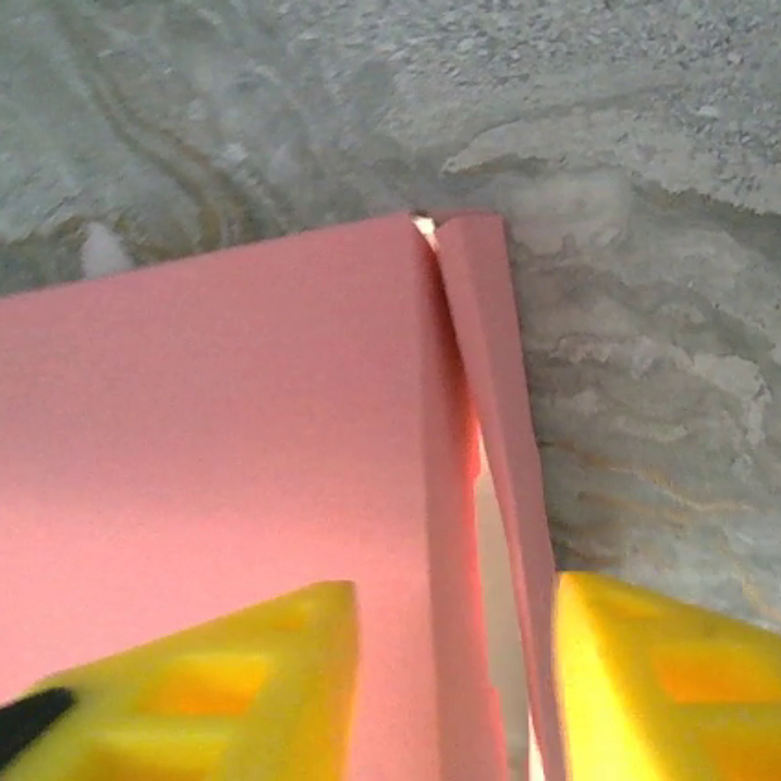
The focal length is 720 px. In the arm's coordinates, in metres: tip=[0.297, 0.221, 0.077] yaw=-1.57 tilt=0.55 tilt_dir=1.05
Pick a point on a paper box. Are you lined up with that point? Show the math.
Paper box: at (109, 463)
Spot straight below the gripper: (598, 463)
Gap right in the image ≈ -0.100 m
Gap up in the image ≈ -0.002 m
Image right, in the arm's axes = (cos(yaw), sin(yaw)) = (cos(-1.57), sin(-1.57)) = (0.001, -1.000)
Image up, in the arm's axes = (-sin(yaw), cos(yaw)) = (1.000, 0.001)
Move = gap right × image right + gap up × image up = -0.100 × (0.001, -1.000) + (-0.002) × (1.000, 0.001) = (-0.002, 0.100) m
Goal = tip + move = (0.297, 0.221) + (-0.002, 0.100) = (0.295, 0.321) m
Distance to move = √((-0.002)² + 0.100²) = 0.100 m
Lined up (within 0.02 m)? 0.100 ≥ 0.02, so no
